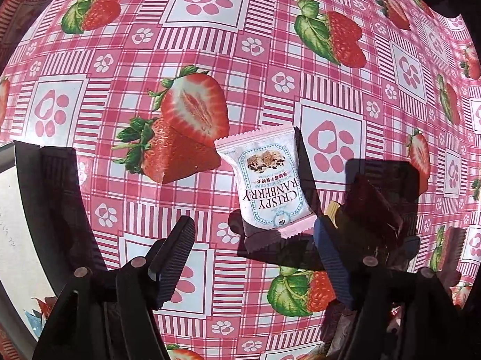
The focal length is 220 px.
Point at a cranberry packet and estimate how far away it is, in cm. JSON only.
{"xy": [271, 179], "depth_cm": 13.0}
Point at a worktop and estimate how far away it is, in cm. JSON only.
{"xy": [207, 0], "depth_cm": 14.0}
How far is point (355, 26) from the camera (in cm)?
17.5
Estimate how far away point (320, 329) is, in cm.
15.4
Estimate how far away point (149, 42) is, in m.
0.132
